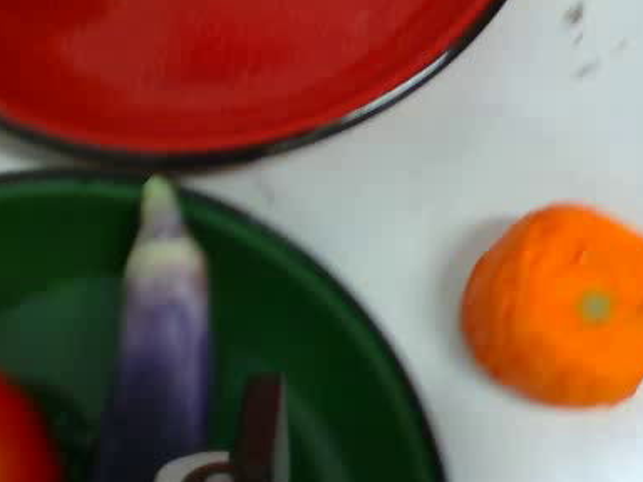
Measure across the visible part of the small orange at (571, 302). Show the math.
Actual size ≈ 5.5 cm
Edges: (526, 394), (613, 219)
Size in pixels = √((613 - 526)² + (394 - 219)²) = 195 px
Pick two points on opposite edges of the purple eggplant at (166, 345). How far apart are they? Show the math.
Actual size ≈ 2.5 cm
Edges: (121, 341), (212, 350)
Size in pixels = √((212 - 121)² + (350 - 341)²) = 91 px
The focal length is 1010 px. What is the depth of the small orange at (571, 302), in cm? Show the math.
Depth = focal length × actual size / size in pixels = 1010 × 5.5 / 195 = 28.5 cm
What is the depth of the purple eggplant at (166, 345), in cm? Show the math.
Depth = focal length × actual size / size in pixels = 1010 × 2.5 / 91 = 27.7 cm
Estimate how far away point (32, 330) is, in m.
0.314
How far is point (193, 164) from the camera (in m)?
0.297
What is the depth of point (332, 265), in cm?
32.2
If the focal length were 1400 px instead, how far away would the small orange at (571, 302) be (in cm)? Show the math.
Depth = focal length × actual size / size in pixels = 1400 × 5.5 / 195 = 39.5 cm
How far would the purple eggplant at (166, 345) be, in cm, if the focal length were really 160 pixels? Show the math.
Depth = focal length × actual size / size in pixels = 160 × 2.5 / 91 = 4.4 cm
